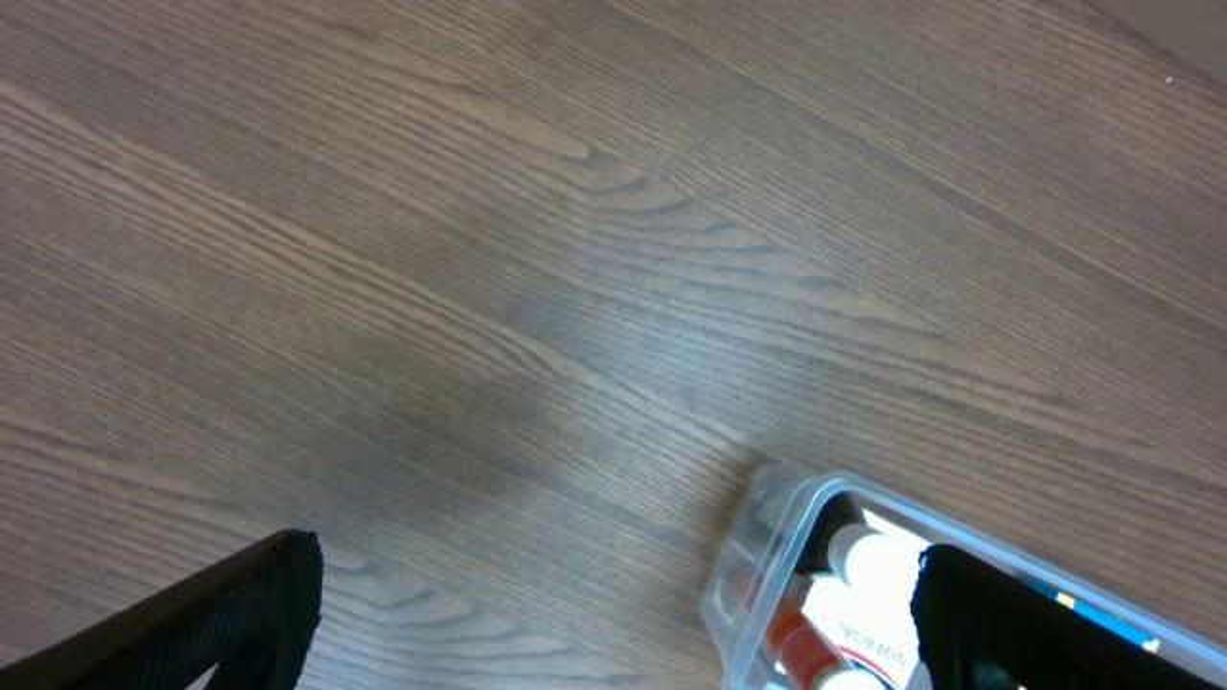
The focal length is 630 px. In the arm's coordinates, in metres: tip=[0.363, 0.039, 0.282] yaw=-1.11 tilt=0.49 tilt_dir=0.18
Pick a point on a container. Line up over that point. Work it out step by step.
Container: at (781, 535)
Spot straight below the gripper: (544, 409)
Error right in the picture ≈ 0.115 m
Error up in the picture ≈ -0.057 m
Picture right, in the arm's axes = (cos(yaw), sin(yaw)) = (cos(-1.11), sin(-1.11)) = (0.445, -0.896)
Picture up, in the arm's axes = (-sin(yaw), cos(yaw)) = (0.896, 0.445)
Move = error right × picture right + error up × picture up = 0.115 × (0.445, -0.896) + (-0.057) × (0.896, 0.445) = (0.000, -0.128) m
New position = tip + move = (0.363, 0.039) + (0.000, -0.128) = (0.363, -0.089) m
Distance to move = √(0.000² + (-0.128)²) = 0.128 m
Lined up before moving (within 0.02 m)? 0.128 ≥ 0.02, so no
